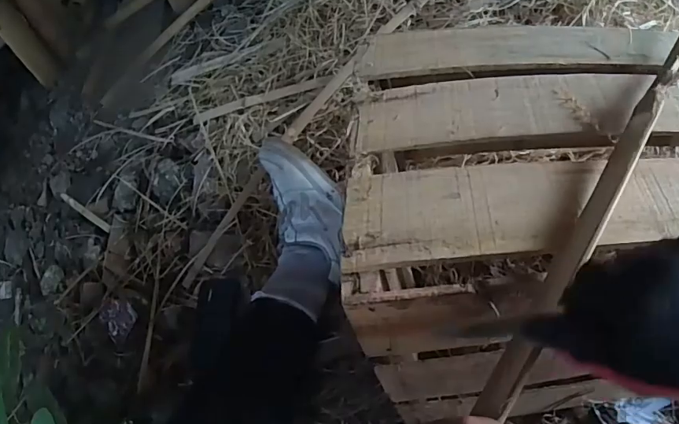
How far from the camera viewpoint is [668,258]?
20.6 cm

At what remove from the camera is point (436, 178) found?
38.2 cm

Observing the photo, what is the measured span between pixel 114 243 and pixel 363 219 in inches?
29.98

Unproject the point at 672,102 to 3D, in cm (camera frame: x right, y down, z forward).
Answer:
(31.2, -12.2, 38.4)

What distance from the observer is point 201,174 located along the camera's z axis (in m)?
0.952

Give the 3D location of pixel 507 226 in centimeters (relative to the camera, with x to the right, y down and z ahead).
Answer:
(12.2, 1.0, 33.6)

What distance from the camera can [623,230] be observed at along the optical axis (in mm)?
310

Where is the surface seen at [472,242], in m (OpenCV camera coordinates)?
(0.094, 0.021, 0.332)

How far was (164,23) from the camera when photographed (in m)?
1.230

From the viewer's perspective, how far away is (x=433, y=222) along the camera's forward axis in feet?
1.157

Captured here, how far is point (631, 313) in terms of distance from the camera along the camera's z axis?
0.688 feet

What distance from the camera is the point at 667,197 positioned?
31.9 centimetres

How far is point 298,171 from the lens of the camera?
0.775 metres
